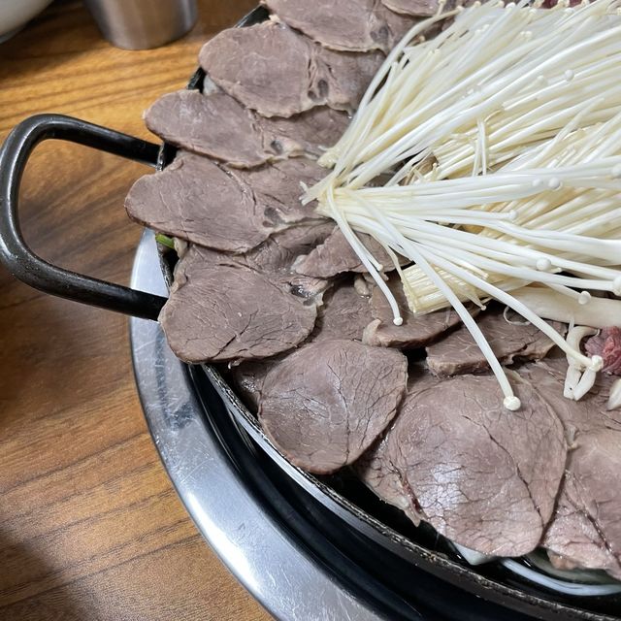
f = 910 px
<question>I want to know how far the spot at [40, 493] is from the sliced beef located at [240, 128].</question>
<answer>Roughly 7.3 inches</answer>
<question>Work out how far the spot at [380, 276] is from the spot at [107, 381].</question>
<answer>Roughly 6.0 inches</answer>
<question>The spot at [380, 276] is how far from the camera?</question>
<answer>Roughly 14.5 inches</answer>
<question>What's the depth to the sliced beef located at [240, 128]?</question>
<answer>Roughly 15.7 inches</answer>
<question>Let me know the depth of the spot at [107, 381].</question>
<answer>Roughly 17.2 inches</answer>
